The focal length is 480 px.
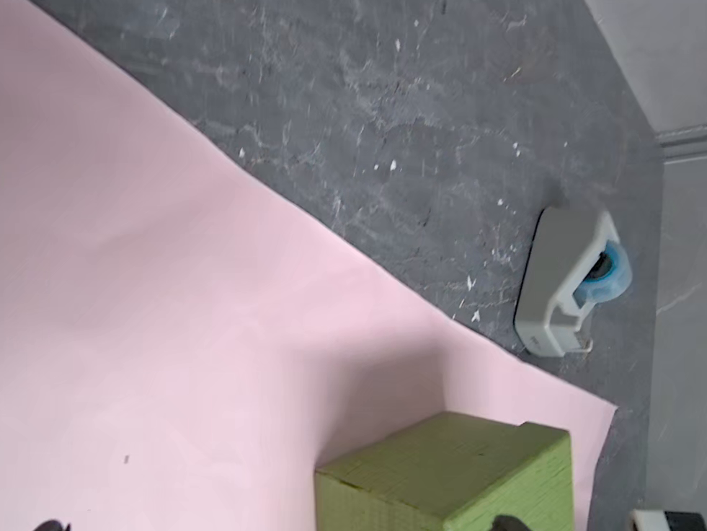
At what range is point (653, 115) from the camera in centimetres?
79.5

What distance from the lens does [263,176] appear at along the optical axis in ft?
0.729

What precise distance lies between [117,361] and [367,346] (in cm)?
14.4

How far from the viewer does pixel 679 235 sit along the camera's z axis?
82.1 centimetres

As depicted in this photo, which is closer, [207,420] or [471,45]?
[207,420]

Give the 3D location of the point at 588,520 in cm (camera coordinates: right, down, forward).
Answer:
(23.9, 24.9, 54.5)

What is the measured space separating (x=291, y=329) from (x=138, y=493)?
95 mm

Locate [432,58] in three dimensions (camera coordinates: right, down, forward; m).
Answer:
(0.048, -0.127, 0.332)

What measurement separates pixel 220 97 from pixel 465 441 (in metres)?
0.211

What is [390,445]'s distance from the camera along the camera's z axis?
10.79 inches

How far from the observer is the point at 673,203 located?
2.747ft

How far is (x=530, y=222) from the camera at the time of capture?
0.444 metres

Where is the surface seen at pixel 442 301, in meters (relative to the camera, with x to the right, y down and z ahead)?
(0.057, 0.022, 0.338)

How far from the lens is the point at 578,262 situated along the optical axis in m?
0.417

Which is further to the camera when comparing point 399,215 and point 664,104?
point 664,104

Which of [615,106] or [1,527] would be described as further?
[615,106]

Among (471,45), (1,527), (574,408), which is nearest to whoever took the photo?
(1,527)

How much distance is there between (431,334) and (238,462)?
0.159m

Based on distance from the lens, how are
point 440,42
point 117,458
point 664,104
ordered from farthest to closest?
point 664,104 > point 440,42 > point 117,458

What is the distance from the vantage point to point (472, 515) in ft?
0.688

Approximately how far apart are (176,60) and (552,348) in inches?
13.91

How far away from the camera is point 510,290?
0.412 meters

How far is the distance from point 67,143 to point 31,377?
2.99 inches
